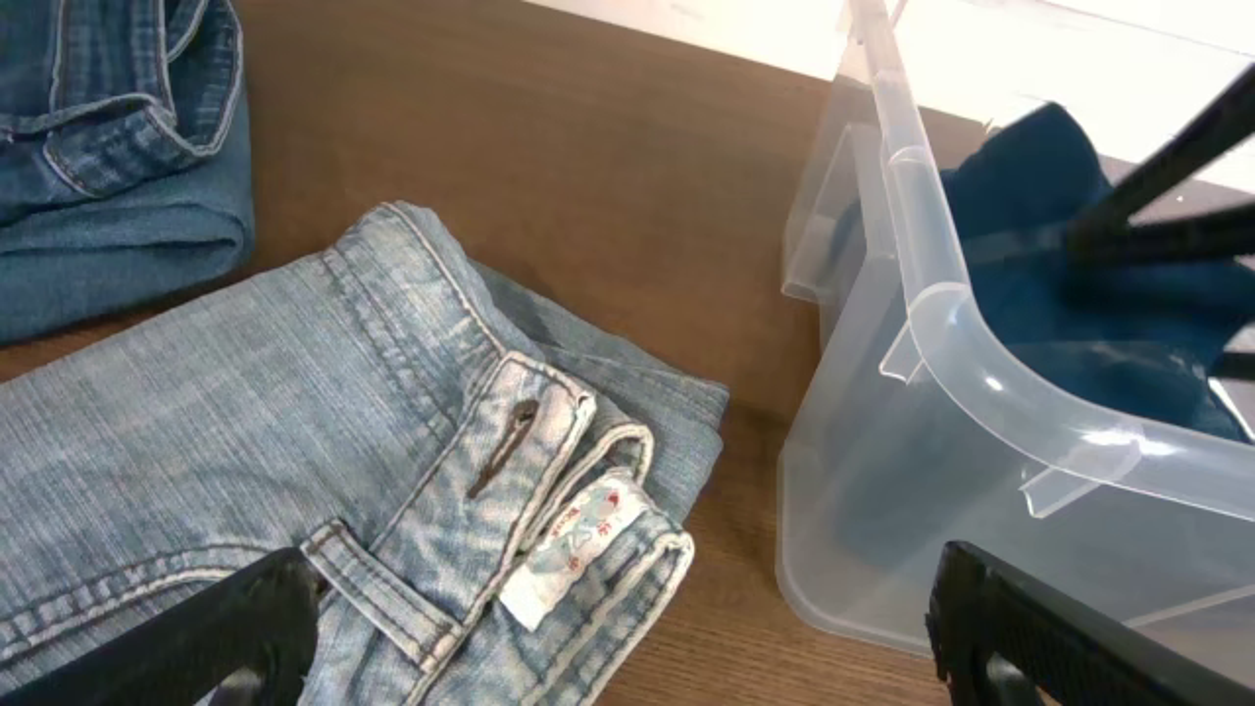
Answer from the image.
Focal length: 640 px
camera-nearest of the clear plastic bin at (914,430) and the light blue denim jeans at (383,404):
the clear plastic bin
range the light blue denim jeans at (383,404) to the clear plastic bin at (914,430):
153 mm
